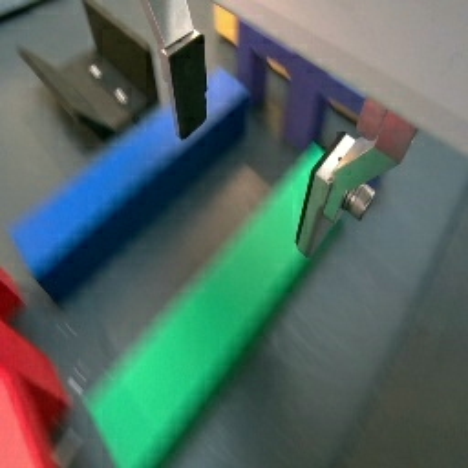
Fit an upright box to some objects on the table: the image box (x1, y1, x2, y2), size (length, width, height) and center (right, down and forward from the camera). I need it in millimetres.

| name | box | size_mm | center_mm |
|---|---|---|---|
| blue rectangular block | [9, 69, 249, 300] | [194, 43, 38] | [-70, -37, 235] |

